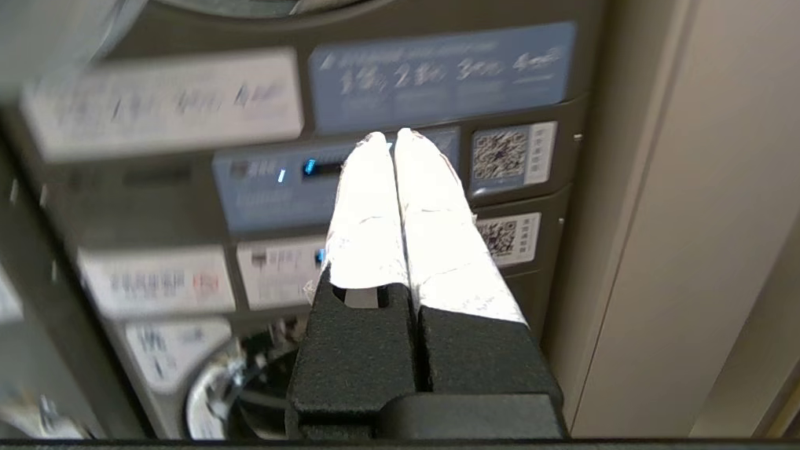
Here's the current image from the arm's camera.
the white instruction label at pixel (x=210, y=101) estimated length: 11.3 inches
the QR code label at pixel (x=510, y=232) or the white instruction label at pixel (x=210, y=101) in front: the white instruction label
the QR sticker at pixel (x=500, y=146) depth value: 23.9 inches
